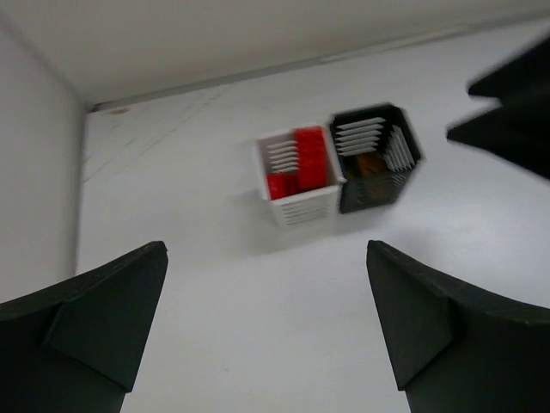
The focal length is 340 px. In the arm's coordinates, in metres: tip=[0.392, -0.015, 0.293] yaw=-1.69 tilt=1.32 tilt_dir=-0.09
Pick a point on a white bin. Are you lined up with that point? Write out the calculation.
White bin: pixel (293, 211)
Where the gripper would land if lowered straight down: (299, 320)
Error right in the picture ≈ 0.001 m
Error up in the picture ≈ 0.109 m
Picture right, in the arm's axes = (cos(yaw), sin(yaw)) = (cos(-1.69), sin(-1.69)) = (-0.119, -0.993)
Picture up, in the arm's axes = (-sin(yaw), cos(yaw)) = (0.993, -0.119)
Move = error right * picture right + error up * picture up = 0.001 * (-0.119, -0.993) + 0.109 * (0.993, -0.119) = (0.108, -0.014) m
Goal = tip + move = (0.392, -0.015) + (0.108, -0.014) = (0.500, -0.029) m
Length of the move = sqrt(0.108^2 + (-0.014)^2) = 0.109 m
Lined up (within 0.02 m)? 0.109 >= 0.02, so no
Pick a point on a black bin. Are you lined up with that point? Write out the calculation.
Black bin: pixel (373, 138)
Where the gripper would land if lowered straight down: (299, 320)
Error right in the picture ≈ 0.102 m
Error up in the picture ≈ 0.209 m
Picture right, in the arm's axes = (cos(yaw), sin(yaw)) = (cos(-1.69), sin(-1.69)) = (-0.119, -0.993)
Picture up, in the arm's axes = (-sin(yaw), cos(yaw)) = (0.993, -0.119)
Move = error right * picture right + error up * picture up = 0.102 * (-0.119, -0.993) + 0.209 * (0.993, -0.119) = (0.195, -0.126) m
Goal = tip + move = (0.392, -0.015) + (0.195, -0.126) = (0.587, -0.141) m
Length of the move = sqrt(0.195^2 + (-0.126)^2) = 0.232 m
Lined up (within 0.02 m)? 0.232 >= 0.02, so no
